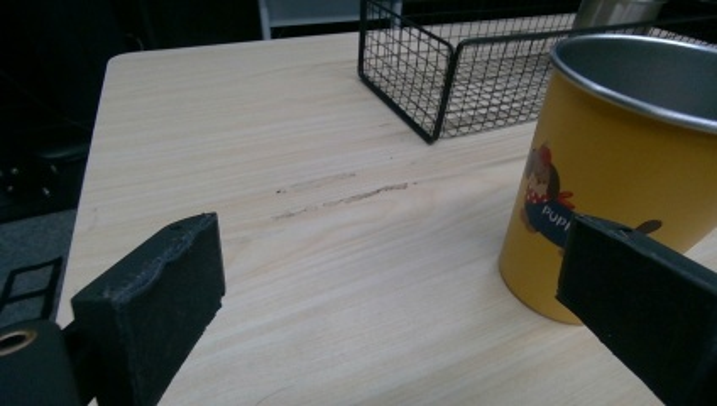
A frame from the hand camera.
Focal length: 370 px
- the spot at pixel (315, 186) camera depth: 25 cm
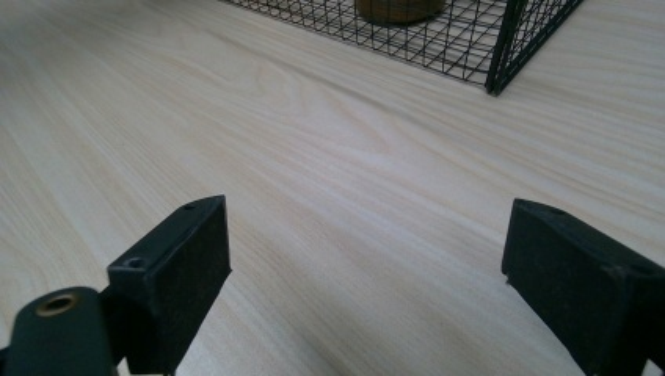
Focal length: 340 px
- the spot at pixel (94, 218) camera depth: 17 cm
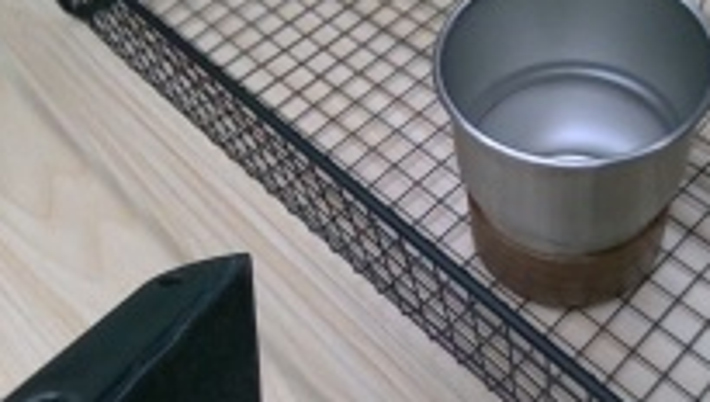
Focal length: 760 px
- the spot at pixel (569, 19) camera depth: 23 cm
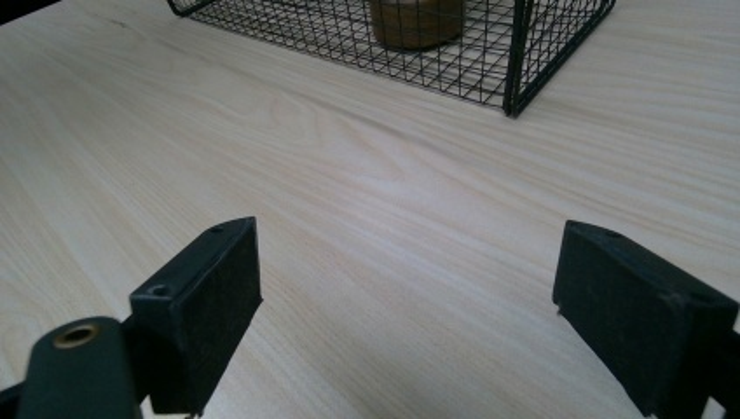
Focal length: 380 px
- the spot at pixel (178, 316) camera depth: 6 cm
